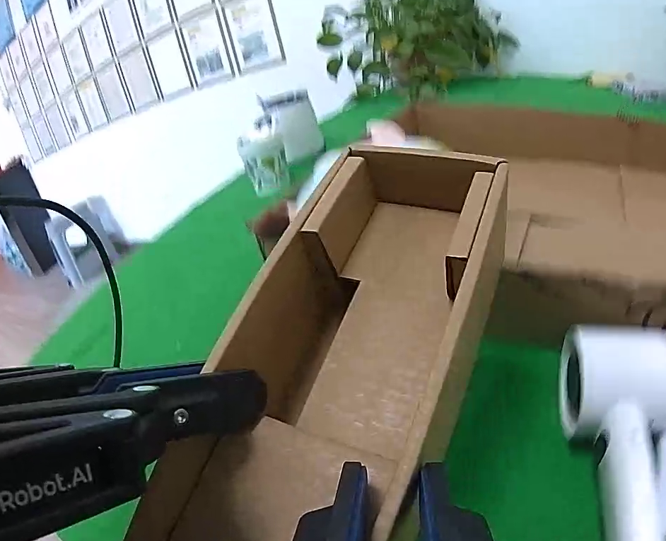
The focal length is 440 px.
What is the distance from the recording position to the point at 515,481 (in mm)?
185

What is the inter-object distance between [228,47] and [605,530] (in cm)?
193.7

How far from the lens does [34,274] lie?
10.297ft

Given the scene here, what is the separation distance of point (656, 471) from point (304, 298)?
0.192m

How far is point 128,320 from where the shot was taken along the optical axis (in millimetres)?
426

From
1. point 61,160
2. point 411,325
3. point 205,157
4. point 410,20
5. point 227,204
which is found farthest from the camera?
point 61,160

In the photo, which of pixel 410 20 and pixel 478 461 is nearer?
pixel 478 461

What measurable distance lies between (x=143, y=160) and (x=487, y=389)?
7.975 feet

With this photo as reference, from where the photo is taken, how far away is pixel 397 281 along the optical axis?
0.184 metres

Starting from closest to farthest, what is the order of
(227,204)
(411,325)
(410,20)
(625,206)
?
(411,325), (625,206), (227,204), (410,20)

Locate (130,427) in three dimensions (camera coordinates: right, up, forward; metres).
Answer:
(-0.052, -0.036, 0.094)

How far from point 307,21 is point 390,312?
1590 millimetres

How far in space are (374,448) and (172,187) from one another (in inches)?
92.89

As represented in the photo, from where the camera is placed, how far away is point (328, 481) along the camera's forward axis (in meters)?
0.123

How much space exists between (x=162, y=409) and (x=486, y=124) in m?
0.539

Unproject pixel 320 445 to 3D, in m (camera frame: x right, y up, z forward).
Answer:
(-0.005, -0.056, 0.132)

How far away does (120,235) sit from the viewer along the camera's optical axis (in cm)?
276.3

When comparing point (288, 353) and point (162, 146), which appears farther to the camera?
point (162, 146)

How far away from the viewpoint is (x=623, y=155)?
0.456 m

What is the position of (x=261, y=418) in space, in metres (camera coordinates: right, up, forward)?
(-0.026, -0.051, 0.144)

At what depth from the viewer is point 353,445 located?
0.465 ft

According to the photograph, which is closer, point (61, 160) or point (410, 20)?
point (410, 20)

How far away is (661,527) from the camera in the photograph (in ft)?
0.380
